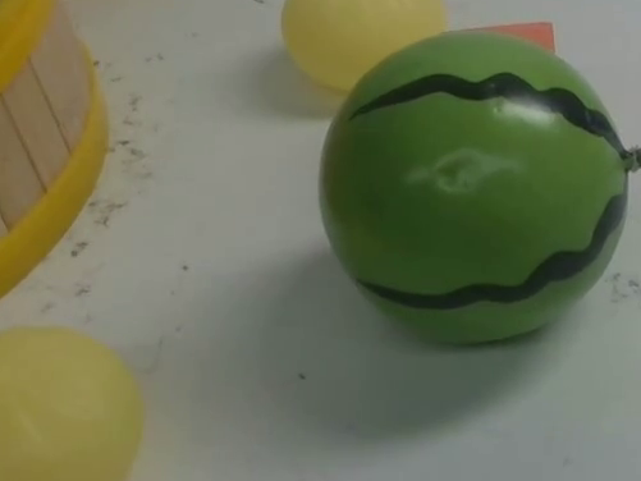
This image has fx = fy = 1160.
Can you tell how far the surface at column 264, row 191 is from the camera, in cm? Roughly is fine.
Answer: ~37 cm.
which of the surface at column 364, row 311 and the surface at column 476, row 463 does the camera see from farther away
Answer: The surface at column 364, row 311.
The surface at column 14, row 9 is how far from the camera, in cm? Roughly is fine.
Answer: ~35 cm.
